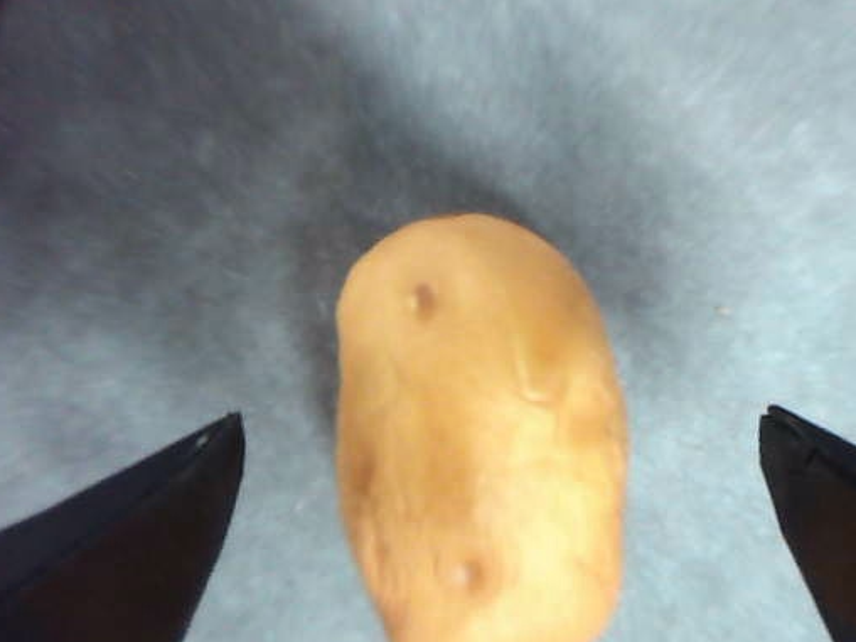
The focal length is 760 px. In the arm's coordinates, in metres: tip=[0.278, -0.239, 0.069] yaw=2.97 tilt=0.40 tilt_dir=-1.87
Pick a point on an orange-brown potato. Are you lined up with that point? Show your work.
Orange-brown potato: at (479, 440)
Where the gripper would land: (504, 435)
Offset right in the picture ≈ -0.005 m
Offset up in the picture ≈ -0.001 m
Picture right, in the arm's axes = (cos(yaw), sin(yaw)) = (cos(2.97), sin(2.97)) = (-0.985, 0.171)
Picture up, in the arm's axes = (-sin(yaw), cos(yaw)) = (-0.171, -0.985)
Move = offset right × picture right + offset up × picture up = -0.005 × (-0.985, 0.171) + (-0.001) × (-0.171, -0.985) = (0.005, 0.000) m
Goal = tip + move = (0.278, -0.239) + (0.005, 0.000) = (0.283, -0.239) m
Length of the move = √(0.005² + 0.000²) = 0.005 m
Lined up (within 0.02 m)? 0.005 < 0.02, so yes
